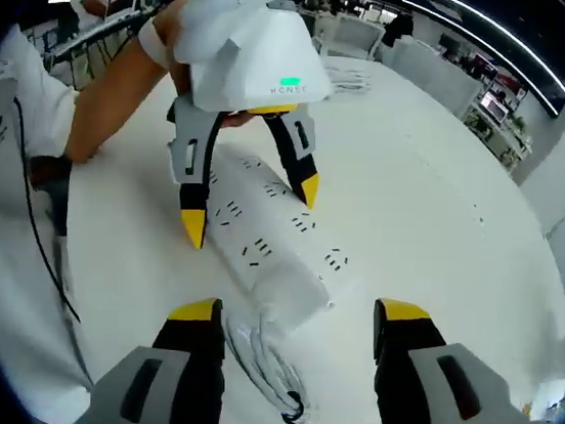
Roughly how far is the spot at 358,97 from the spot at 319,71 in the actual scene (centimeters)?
approximately 44.9 centimeters
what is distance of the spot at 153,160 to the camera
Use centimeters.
approximately 24.7 centimeters
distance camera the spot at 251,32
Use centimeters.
approximately 6.7 centimeters
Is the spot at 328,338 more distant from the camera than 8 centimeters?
yes
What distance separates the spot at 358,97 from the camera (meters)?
approximately 0.449 meters
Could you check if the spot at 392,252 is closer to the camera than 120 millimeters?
no
